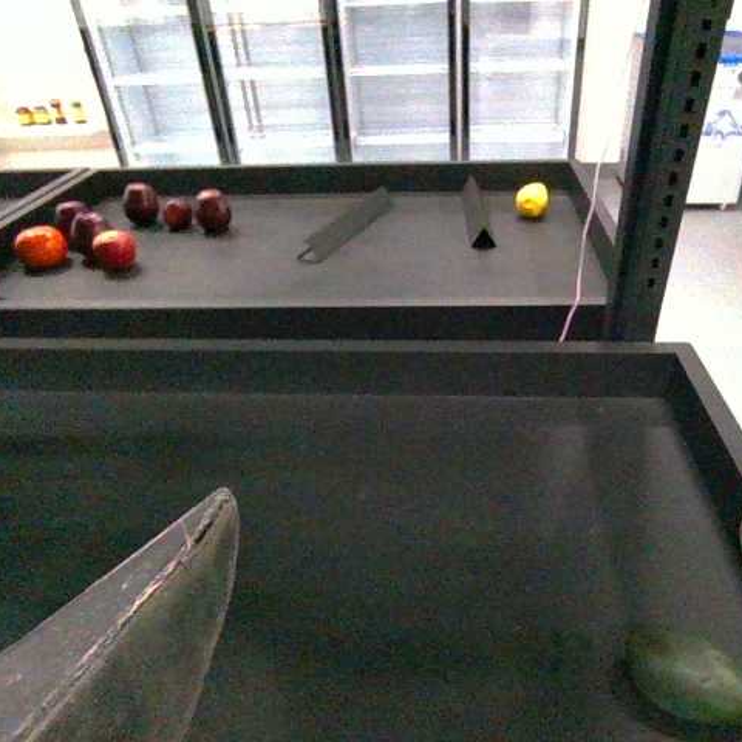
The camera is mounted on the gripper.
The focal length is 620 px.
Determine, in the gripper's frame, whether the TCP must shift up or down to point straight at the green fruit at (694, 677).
down
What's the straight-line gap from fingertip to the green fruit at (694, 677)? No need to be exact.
43 centimetres
